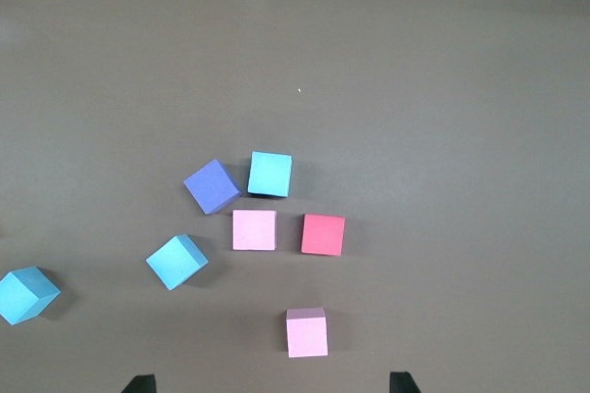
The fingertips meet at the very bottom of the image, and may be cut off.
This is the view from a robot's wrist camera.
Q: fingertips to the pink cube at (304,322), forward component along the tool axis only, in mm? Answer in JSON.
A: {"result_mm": 429}
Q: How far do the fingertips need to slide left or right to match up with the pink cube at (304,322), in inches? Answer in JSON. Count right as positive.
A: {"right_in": 0.9}
